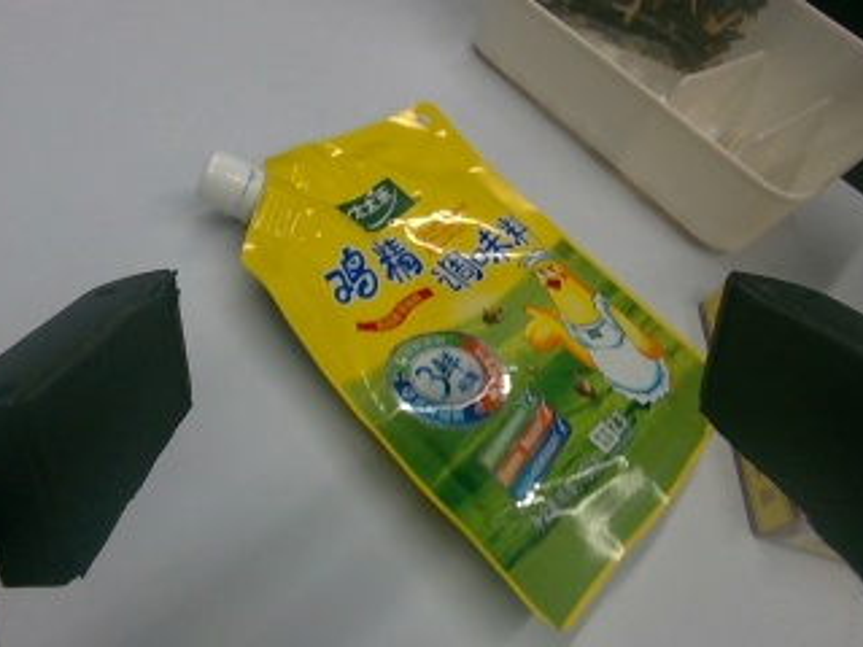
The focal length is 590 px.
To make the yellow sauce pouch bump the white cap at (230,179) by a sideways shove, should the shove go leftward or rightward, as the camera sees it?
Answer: Leftward.
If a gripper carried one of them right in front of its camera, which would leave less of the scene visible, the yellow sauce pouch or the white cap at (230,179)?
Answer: The yellow sauce pouch.
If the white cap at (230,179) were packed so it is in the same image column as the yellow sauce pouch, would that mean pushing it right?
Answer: Yes.
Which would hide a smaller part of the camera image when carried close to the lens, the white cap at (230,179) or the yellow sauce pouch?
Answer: The white cap.
